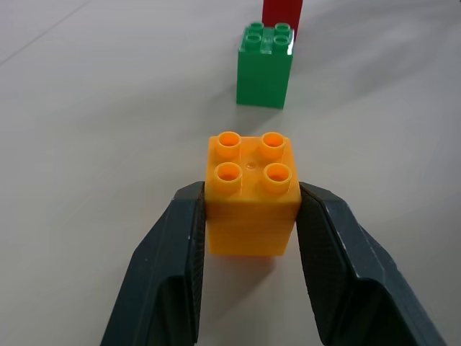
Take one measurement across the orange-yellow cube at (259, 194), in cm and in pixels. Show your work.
True span: about 3.0 cm
Opposite edges: (205, 194), (300, 194)
Apparent span = 300 - 205 = 95 px
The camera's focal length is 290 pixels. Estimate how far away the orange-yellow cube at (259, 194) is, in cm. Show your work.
Distance = focal length * true span / apparent span = 290 * 3.0 / 95 = 9.2 cm
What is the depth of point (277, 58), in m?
0.165
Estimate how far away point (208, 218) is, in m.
0.096
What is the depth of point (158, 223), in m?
0.072
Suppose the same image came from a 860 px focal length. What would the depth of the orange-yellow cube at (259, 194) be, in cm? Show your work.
Distance = focal length * true span / apparent span = 860 * 3.0 / 95 = 27.2 cm
